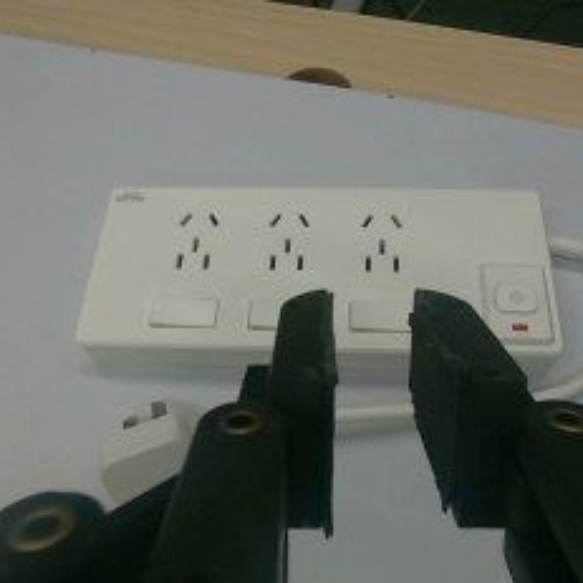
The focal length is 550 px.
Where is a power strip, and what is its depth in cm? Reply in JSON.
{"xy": [210, 253], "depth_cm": 25.9}
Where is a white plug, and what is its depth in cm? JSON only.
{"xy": [142, 453], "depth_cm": 20.6}
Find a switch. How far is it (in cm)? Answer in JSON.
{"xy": [180, 311], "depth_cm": 24.5}
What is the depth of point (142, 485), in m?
0.213
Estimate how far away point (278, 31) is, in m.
0.392
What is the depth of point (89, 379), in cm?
25.9
